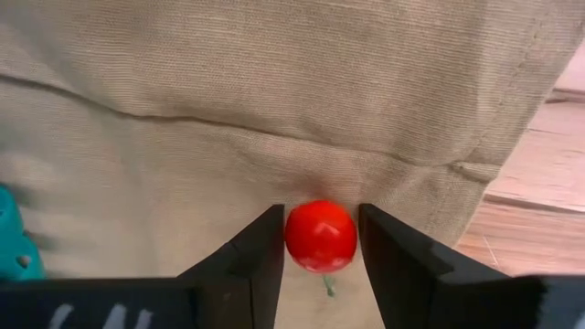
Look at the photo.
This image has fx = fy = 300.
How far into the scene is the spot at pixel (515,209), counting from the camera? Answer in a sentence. Its depth is about 4.3 inches.
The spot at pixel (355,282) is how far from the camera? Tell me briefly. 5.3 inches or so.
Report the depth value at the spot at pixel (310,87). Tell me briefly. About 3.5 inches from the camera.
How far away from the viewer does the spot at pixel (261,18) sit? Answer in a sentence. It's roughly 3.2 inches from the lens.
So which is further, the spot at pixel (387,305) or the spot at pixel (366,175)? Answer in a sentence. The spot at pixel (366,175) is farther.
